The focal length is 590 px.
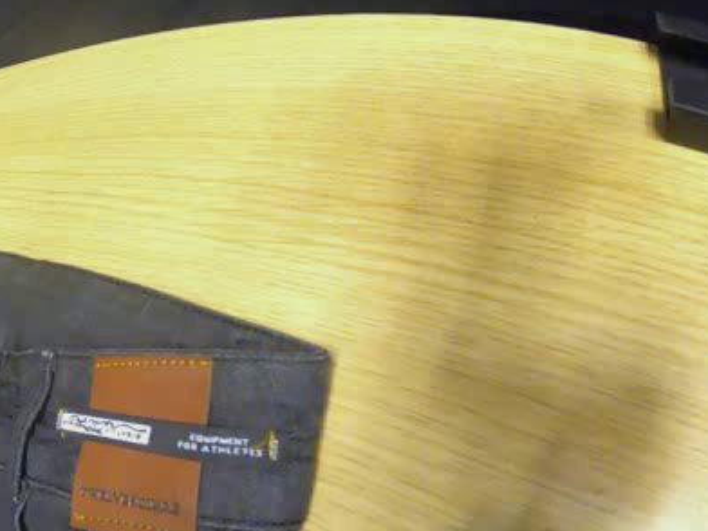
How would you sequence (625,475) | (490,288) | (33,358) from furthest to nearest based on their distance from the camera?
(33,358) → (490,288) → (625,475)

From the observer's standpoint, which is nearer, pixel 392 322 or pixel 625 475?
pixel 625 475

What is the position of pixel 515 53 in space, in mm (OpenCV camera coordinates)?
(65, -90, 195)

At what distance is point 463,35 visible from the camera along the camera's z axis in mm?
207

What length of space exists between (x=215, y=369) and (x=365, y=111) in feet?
0.381

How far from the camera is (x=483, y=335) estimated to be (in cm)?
15.6

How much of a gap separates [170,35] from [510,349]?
24.0cm

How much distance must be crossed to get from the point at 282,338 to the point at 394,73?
12.0cm

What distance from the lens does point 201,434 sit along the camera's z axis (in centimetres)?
16.2

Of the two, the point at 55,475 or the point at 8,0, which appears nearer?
the point at 55,475

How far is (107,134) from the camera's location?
0.828 ft

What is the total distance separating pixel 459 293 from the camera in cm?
16.4

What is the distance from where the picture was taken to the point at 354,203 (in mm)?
188

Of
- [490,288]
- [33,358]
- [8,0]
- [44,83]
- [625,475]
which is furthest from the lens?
[8,0]

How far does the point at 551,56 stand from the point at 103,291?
19.7 cm

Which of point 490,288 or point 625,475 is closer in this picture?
point 625,475

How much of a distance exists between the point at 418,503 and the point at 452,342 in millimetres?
50

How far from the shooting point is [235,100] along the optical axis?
230 mm

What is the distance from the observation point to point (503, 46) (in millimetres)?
199

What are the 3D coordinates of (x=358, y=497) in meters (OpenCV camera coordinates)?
(0.004, 0.070, 0.145)

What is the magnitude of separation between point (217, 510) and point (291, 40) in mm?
212

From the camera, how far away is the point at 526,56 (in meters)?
0.193

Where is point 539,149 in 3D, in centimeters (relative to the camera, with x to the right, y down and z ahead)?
(6.1, -4.4, 17.6)
